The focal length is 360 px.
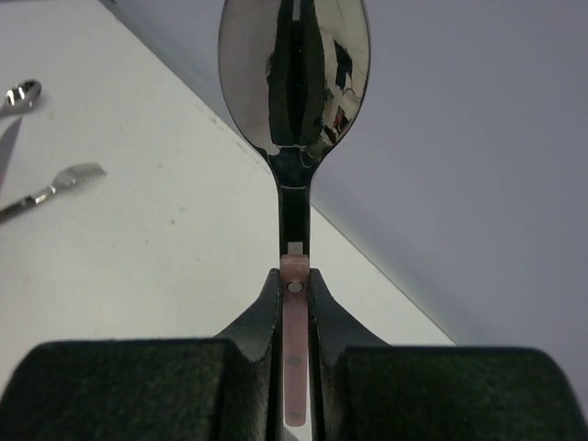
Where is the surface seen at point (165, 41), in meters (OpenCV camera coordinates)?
(-0.277, -0.376, 0.731)

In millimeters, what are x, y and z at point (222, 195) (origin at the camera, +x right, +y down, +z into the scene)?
(-124, -49, 572)

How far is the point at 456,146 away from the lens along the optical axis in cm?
45.3

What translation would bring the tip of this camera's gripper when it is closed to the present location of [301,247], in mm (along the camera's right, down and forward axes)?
(2, -10, -17)

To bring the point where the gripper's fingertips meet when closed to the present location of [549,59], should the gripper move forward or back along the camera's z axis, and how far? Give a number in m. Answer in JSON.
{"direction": "forward", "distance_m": 0.201}

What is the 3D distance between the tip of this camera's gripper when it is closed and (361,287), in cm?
42.8

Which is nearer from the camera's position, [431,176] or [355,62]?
[355,62]

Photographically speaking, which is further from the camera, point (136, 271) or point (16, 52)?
point (16, 52)

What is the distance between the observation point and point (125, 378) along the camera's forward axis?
32 mm

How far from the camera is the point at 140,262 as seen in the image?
46.8 centimetres

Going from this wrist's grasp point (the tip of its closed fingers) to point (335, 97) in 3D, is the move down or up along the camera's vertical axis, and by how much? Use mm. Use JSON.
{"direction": "up", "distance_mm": 55}

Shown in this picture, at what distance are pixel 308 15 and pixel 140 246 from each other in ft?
1.482

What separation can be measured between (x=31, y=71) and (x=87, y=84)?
0.083m

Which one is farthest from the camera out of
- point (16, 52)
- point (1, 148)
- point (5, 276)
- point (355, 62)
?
point (16, 52)

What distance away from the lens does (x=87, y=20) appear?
2.333 feet

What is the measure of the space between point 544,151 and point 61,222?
0.587 meters

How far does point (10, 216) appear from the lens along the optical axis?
0.442 meters

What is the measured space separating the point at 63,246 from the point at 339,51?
47.0cm

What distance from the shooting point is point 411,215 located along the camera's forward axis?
21.63 inches

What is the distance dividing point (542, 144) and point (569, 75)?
0.234 feet

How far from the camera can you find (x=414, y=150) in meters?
0.493

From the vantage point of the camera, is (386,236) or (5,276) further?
(386,236)

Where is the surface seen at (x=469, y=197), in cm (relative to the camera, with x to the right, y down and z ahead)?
(22.1, -3.7, 47.4)

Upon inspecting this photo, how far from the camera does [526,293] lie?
485 millimetres

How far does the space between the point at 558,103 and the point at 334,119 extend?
0.370m

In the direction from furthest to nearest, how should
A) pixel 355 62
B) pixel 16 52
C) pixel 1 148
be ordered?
pixel 16 52 > pixel 1 148 > pixel 355 62

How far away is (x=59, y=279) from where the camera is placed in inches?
16.68
